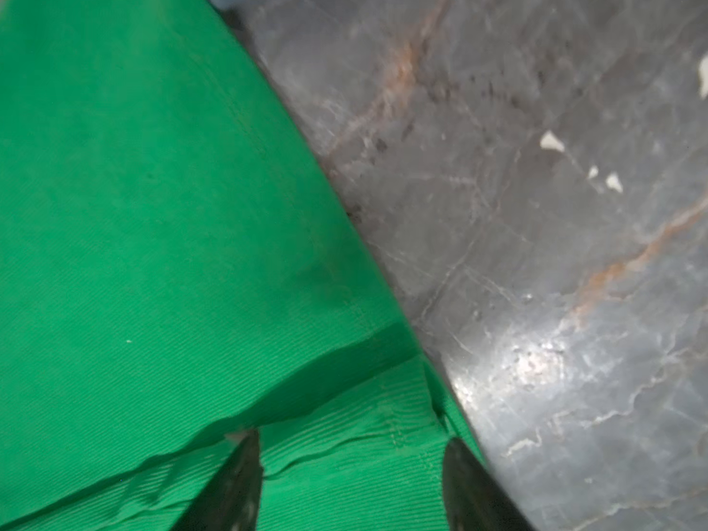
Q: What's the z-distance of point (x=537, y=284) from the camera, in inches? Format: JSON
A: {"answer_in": 4.7}
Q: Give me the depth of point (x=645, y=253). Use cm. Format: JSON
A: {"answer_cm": 11.2}
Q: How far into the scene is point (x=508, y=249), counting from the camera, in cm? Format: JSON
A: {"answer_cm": 11.8}
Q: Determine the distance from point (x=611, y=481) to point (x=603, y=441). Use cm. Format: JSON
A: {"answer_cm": 1.7}
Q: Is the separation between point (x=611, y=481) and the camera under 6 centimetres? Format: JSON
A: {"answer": false}
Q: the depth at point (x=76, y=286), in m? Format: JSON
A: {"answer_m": 0.149}
